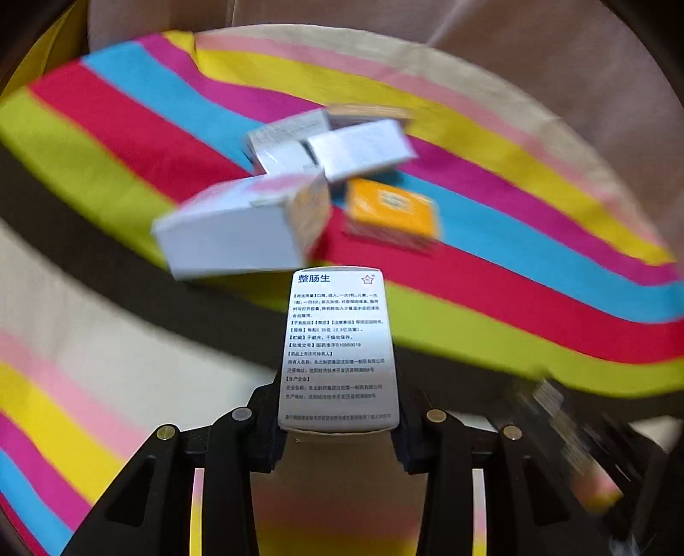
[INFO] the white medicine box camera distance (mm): 93
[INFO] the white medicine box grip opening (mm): 39
